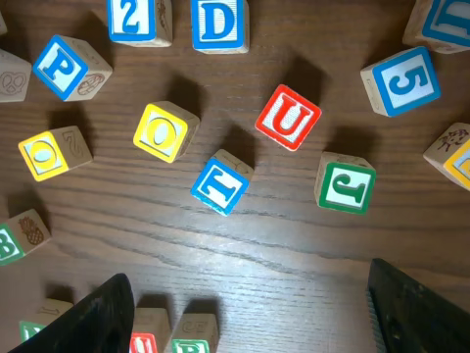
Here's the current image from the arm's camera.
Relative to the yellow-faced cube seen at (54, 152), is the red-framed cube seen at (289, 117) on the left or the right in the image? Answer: right
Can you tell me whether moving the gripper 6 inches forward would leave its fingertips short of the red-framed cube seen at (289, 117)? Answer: no
